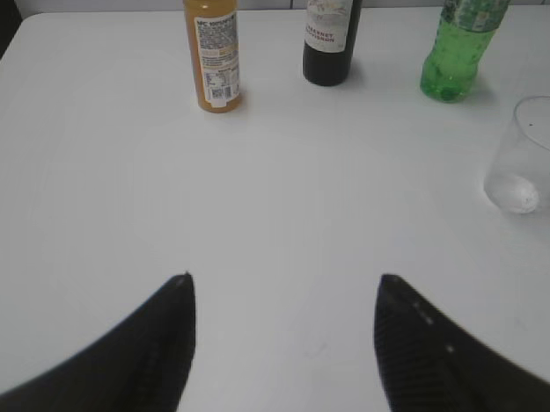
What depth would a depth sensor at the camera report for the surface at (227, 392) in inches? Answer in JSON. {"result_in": 12.6}
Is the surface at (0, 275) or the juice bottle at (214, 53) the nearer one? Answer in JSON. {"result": "surface at (0, 275)"}
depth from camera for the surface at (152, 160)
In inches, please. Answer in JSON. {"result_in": 18.0}
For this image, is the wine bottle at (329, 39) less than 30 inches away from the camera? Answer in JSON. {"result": true}
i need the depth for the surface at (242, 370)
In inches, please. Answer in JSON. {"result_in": 12.9}
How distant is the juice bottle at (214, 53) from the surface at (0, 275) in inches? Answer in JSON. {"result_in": 11.1}
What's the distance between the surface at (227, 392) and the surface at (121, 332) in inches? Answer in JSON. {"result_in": 10.1}
